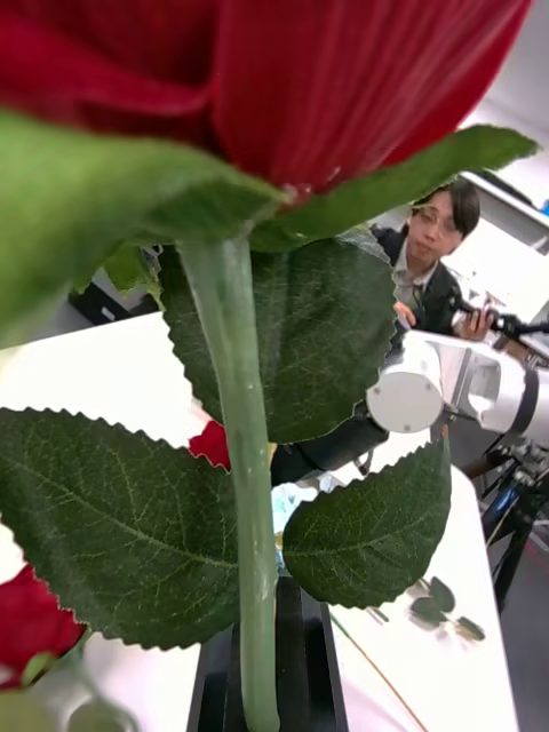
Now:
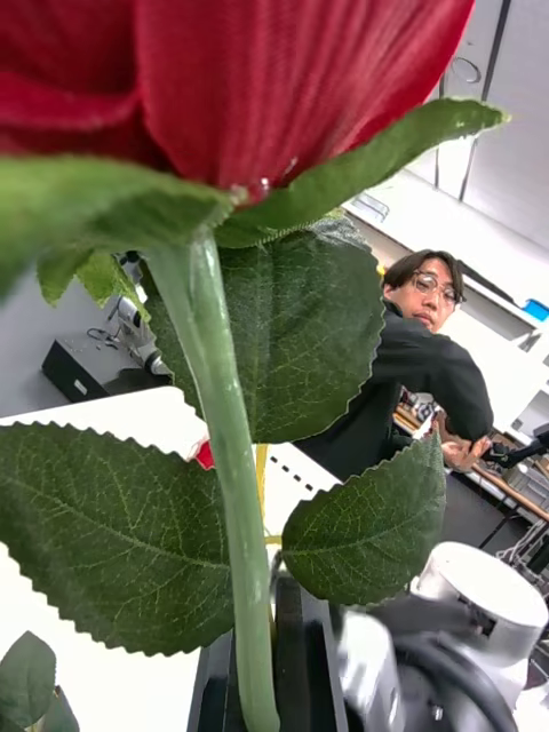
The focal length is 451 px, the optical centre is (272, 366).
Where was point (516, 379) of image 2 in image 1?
[532, 283]
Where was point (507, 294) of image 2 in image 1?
[526, 196]
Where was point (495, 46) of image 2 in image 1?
out of view
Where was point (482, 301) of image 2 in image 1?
[499, 205]
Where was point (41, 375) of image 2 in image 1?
[69, 306]
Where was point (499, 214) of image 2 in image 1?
[520, 107]
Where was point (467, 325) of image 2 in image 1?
[483, 230]
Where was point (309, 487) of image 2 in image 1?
hidden
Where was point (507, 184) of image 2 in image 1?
[531, 71]
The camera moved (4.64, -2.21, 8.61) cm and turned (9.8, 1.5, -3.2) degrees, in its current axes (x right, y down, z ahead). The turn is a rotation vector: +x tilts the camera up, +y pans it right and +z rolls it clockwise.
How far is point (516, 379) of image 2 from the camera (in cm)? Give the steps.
In image 1: (532, 283)
Lens distortion: small
Corrected for the turn = (532, 283) rotated by (-9.8, -1.5, 3.2) degrees = (515, 375)
Shift in y = 375 − 379 = -4 px, too small to triangulate
Estimated depth ≈ 244.3 cm
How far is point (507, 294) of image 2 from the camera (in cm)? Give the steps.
In image 1: (526, 196)
Lens distortion: small
Corrected for the turn = (526, 196) rotated by (-9.8, -1.5, 3.2) degrees = (506, 294)
Shift in x = 506 − 507 = -1 px, too small to triangulate
Estimated depth ≈ 532.2 cm
